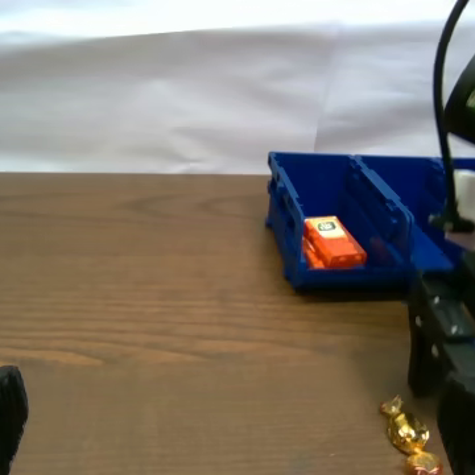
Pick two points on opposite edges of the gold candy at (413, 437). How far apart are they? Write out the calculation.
Physical size ~ 2.5 cm
Opposite edges: (394, 447), (427, 430)
Size in pixels = sqrt((427 - 394)**2 + (447 - 430)**2) = 37 px
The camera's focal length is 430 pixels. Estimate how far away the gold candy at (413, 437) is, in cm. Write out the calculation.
Depth = focal length * physical size / size in pixels = 430 * 2.5 / 37 = 29.1 cm
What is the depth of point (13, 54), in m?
0.525
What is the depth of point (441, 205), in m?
0.472
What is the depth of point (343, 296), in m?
0.401
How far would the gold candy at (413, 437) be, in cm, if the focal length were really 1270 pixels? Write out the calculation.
Depth = focal length * physical size / size in pixels = 1270 * 2.5 / 37 = 85.8 cm
